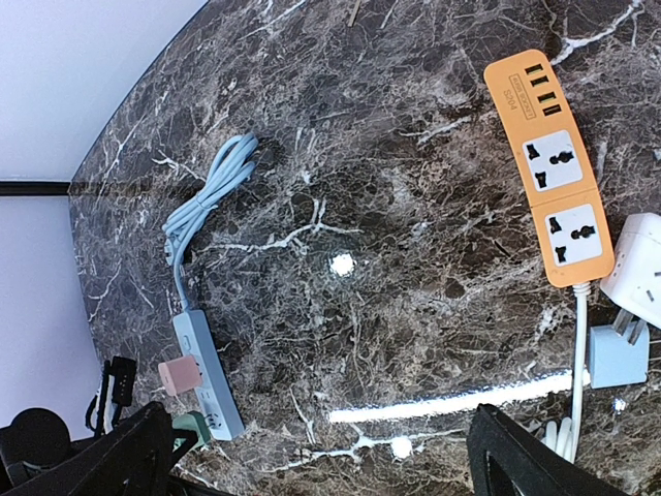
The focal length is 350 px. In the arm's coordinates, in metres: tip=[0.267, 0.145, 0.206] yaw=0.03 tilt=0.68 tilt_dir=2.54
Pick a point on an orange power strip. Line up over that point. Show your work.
Orange power strip: at (544, 138)
Spot straight below the gripper: (462, 300)
Offset right in the image ≈ 0.064 m
Offset up in the image ≈ 0.116 m
Image right, in the arm's axes = (cos(yaw), sin(yaw)) = (cos(0.03), sin(0.03)) = (1.000, 0.030)
Image up, in the arm's axes = (-sin(yaw), cos(yaw)) = (-0.030, 1.000)
Move = offset right * image right + offset up * image up = 0.064 * (1.000, 0.030) + 0.116 * (-0.030, 1.000) = (0.061, 0.118) m
New position = tip + move = (0.267, 0.145) + (0.061, 0.118) = (0.328, 0.263) m
Length of the move = sqrt(0.061^2 + 0.118^2) = 0.133 m
Already lined up (within 0.02 m)? 0.133 >= 0.02, so no
